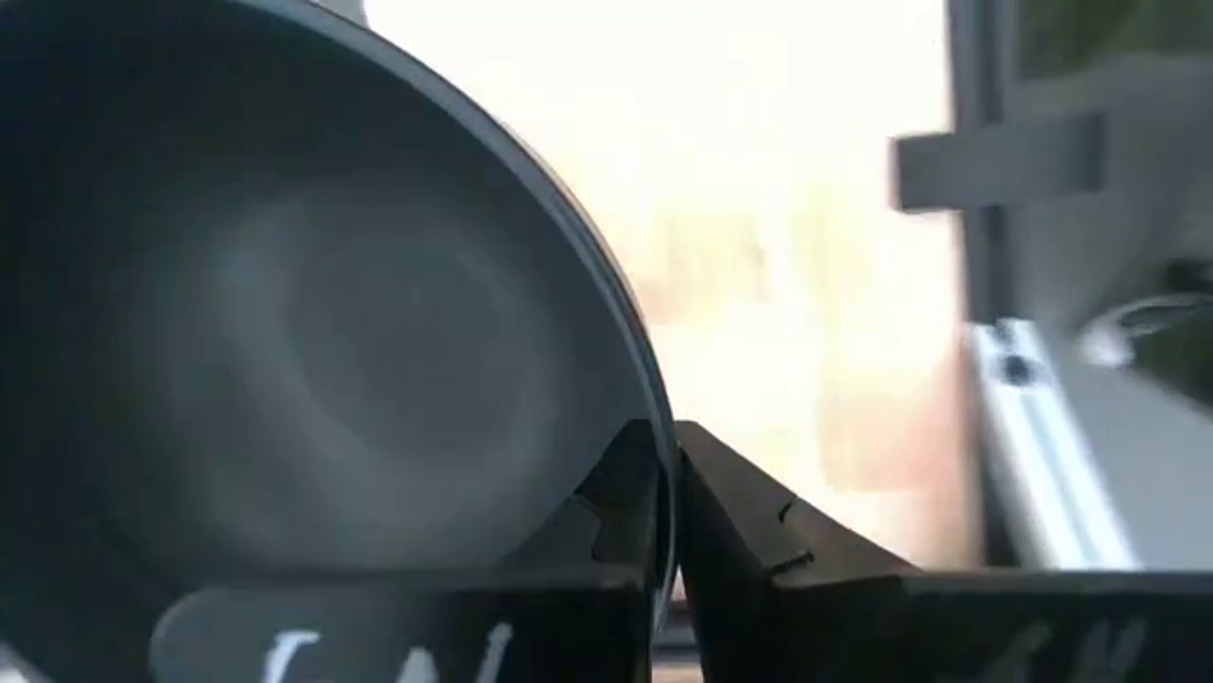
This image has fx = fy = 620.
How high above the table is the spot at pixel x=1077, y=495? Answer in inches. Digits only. 1.7
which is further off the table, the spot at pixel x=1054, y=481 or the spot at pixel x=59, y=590 spot at pixel x=59, y=590
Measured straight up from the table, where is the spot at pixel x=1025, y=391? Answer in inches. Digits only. 0.7
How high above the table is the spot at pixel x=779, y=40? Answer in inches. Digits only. 0.0
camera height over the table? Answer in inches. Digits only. 9.1
